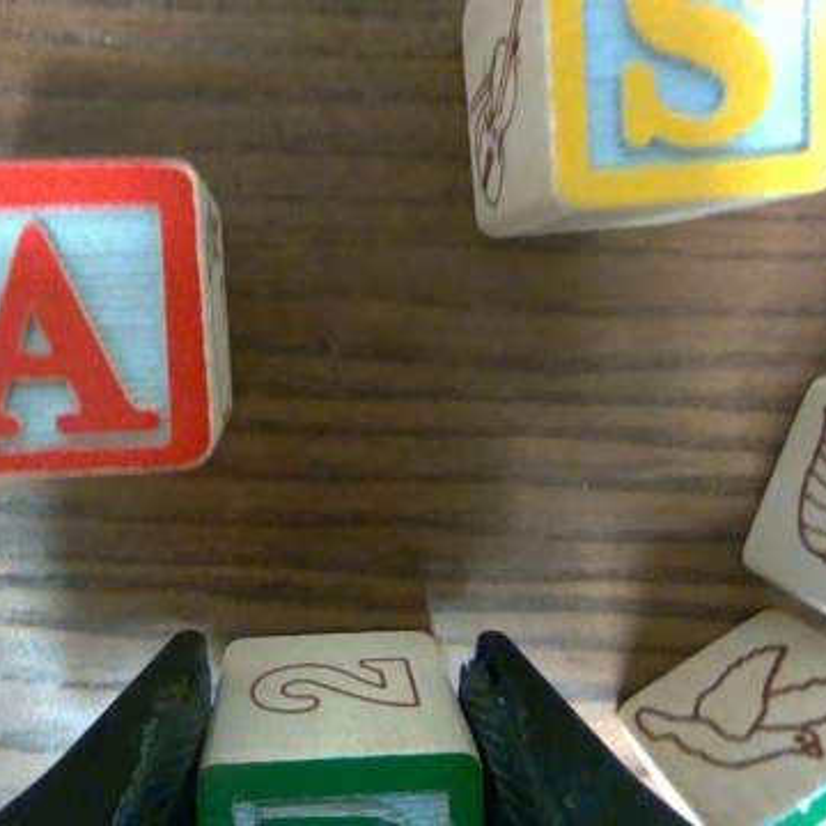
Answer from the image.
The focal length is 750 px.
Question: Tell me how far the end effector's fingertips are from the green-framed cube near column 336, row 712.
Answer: roughly 0.6 inches

